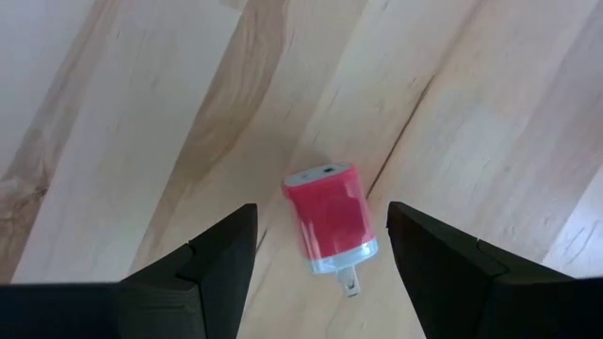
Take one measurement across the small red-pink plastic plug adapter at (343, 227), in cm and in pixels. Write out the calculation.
Actual span ≈ 2.6 cm
Opposite edges: (304, 241), (370, 219)
Span in the image = √((370 − 304)² + (241 − 219)²) = 70 px
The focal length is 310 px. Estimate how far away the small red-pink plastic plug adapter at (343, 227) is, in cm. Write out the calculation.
Depth = focal length × actual span ÷ span in the image = 310 × 2.6 ÷ 70 = 11.5 cm
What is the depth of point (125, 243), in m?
0.134
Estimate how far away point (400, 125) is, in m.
0.134
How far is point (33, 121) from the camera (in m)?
0.125
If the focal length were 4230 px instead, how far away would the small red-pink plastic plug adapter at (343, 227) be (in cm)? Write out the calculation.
Depth = focal length × actual span ÷ span in the image = 4230 × 2.6 ÷ 70 = 157.1 cm
